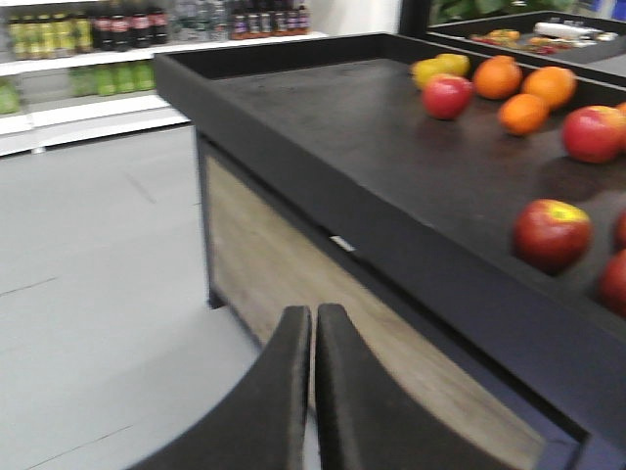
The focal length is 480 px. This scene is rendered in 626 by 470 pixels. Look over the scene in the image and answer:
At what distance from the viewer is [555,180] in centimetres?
75.5

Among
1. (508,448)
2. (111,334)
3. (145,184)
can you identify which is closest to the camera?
(508,448)

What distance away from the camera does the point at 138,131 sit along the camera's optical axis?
9.272 ft

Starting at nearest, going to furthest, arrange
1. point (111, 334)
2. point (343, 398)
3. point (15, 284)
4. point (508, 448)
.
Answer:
1. point (343, 398)
2. point (508, 448)
3. point (111, 334)
4. point (15, 284)

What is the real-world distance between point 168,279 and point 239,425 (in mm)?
1642

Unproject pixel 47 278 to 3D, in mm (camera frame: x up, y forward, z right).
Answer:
(-191, 1629, -880)

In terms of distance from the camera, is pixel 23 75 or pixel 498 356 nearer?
pixel 498 356

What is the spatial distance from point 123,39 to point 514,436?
2731 millimetres

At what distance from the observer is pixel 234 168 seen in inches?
41.79

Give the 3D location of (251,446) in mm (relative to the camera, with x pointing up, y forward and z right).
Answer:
(-29, 62, -8)

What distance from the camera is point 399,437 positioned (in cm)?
6.6

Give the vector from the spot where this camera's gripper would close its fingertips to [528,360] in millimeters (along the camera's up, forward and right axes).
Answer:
(-92, 306, 190)

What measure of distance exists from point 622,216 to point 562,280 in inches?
3.81

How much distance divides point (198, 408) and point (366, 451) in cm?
124.4

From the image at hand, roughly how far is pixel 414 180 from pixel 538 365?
0.38 m

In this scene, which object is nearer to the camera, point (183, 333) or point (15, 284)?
point (183, 333)

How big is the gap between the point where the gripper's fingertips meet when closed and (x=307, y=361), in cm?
3.1

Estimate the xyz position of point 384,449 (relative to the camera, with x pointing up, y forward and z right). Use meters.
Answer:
(-0.029, 0.062, 0.009)

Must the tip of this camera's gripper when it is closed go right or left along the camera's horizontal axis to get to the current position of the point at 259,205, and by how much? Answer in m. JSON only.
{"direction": "left", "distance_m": 0.108}

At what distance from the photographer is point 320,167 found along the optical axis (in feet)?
2.10

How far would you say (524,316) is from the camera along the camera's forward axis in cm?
41.9

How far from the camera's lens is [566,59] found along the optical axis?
1.39 metres

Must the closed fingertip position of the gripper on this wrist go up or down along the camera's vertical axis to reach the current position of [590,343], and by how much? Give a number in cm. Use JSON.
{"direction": "down", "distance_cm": 6.4}

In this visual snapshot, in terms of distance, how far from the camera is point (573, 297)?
396mm

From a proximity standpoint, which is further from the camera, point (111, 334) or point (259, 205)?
point (111, 334)

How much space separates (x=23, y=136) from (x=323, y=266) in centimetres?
225.5

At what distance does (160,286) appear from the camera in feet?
5.25
